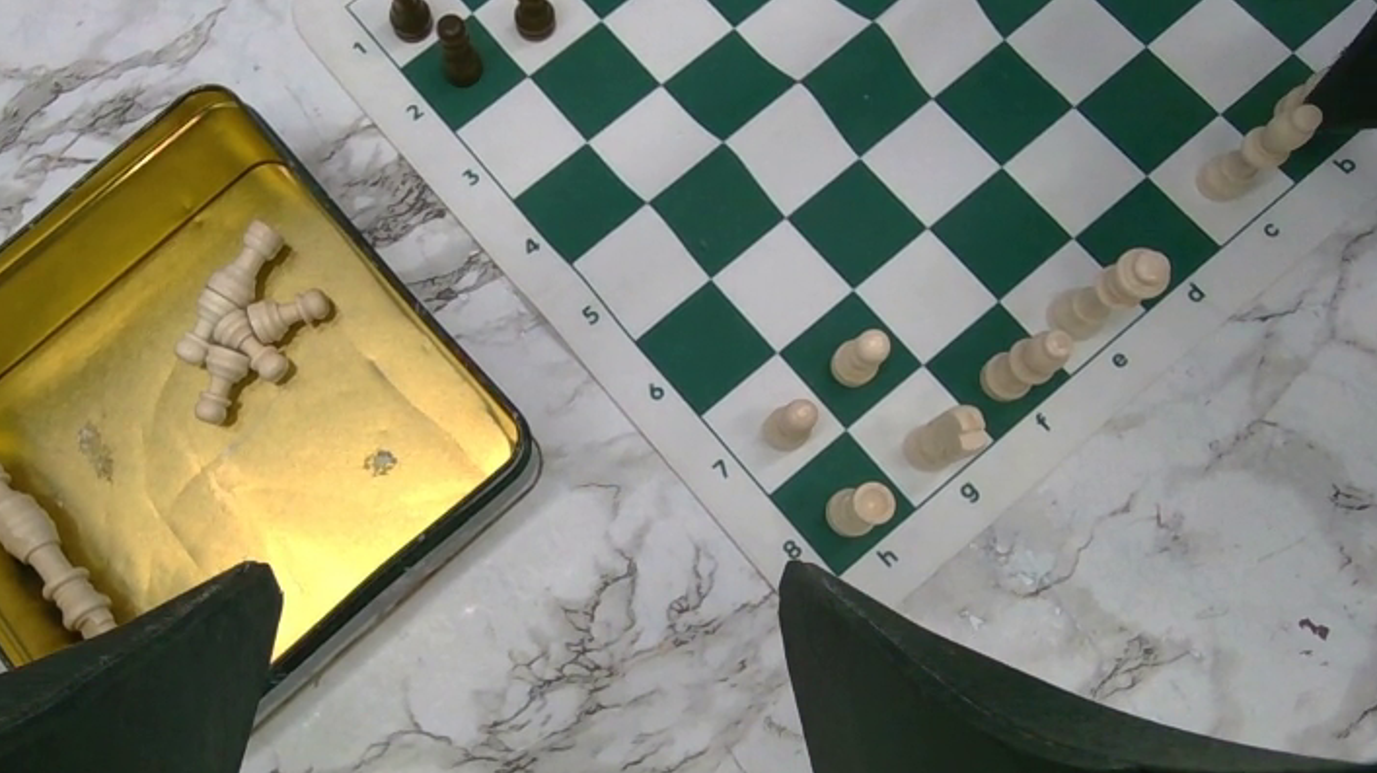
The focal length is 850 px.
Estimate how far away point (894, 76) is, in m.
0.32
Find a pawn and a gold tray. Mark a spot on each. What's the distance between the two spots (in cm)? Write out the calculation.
Pawn: at (865, 351), depth: about 28.1 cm
Gold tray: at (372, 458), depth: about 30.9 cm
Gap across the image: about 17.4 cm
Depth gap = 30.9 - 28.1 = 2.8 cm
Straight-line distance = sqrt(gap across the image^2 + depth gap^2) = sqrt(17.4^2 + 2.8^2) = 17.6 cm
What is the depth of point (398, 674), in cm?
30.0
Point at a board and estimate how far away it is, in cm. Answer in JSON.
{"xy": [756, 176], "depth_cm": 31.7}
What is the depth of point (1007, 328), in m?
0.30
